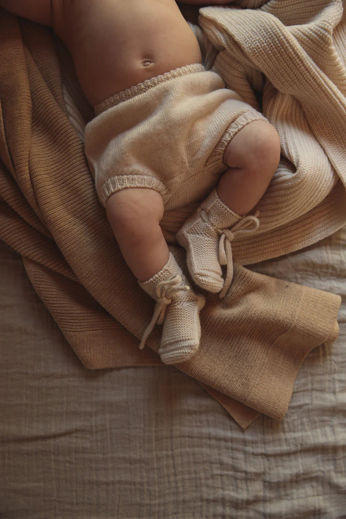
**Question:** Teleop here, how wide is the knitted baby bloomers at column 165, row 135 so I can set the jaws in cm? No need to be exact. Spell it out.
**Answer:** sixteen centimetres

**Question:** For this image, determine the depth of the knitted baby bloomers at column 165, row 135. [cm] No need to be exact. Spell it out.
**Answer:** fifty-six centimetres

